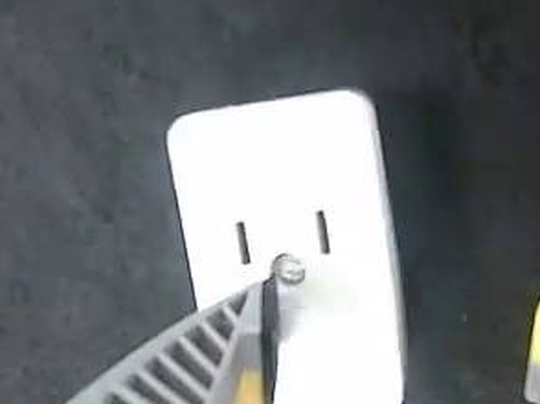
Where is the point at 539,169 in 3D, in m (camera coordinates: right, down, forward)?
(0.043, -0.005, 0.132)

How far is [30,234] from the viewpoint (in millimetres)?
152

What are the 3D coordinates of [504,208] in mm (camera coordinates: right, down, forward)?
(38, 1, 134)

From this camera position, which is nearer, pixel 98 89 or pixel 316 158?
pixel 316 158

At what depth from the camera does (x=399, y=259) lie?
5.47 inches

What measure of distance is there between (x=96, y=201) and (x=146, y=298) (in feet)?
0.063

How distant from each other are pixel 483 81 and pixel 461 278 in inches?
1.28

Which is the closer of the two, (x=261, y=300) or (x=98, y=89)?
(x=261, y=300)

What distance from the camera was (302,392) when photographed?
4.84 inches

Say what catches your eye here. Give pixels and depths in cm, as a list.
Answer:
- socket (287,208): 12.1 cm

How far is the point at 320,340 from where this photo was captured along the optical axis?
0.122m

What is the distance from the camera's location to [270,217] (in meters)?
0.121

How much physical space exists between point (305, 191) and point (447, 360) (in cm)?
4.2

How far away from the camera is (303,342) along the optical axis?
12.2cm

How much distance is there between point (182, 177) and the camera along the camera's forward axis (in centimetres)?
12.3

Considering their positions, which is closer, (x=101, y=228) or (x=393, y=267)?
(x=393, y=267)

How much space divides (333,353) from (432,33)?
2.11 inches

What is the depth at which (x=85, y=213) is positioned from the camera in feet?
0.490
